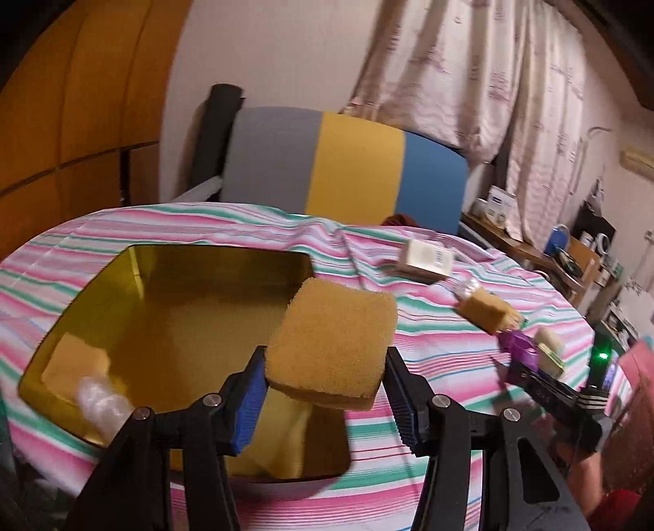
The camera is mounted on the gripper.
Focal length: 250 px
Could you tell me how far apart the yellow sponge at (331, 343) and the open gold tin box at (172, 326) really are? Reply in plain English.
Close to 8.6 in.
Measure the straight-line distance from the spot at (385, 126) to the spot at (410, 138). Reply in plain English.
My estimate is 5.0 in.
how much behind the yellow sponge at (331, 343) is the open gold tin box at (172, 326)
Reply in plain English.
It's 5.0 in deeper.
